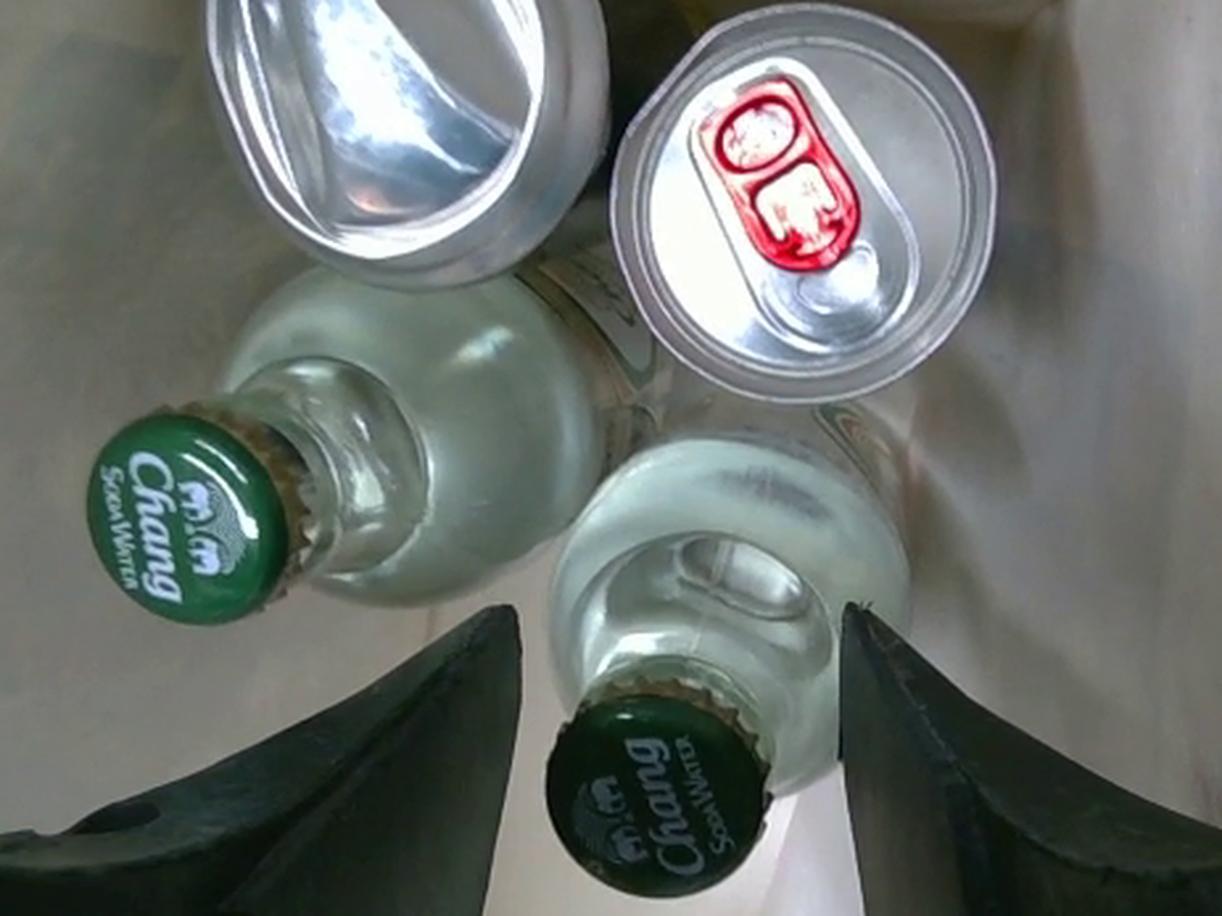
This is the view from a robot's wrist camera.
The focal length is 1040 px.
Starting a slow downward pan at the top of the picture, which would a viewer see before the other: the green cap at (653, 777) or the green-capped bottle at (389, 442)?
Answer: the green-capped bottle
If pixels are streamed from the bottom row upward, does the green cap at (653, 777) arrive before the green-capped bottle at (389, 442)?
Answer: yes
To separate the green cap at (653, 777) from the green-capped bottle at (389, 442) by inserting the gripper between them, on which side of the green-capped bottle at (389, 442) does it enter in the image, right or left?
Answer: right
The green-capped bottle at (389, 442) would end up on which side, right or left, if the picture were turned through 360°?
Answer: left
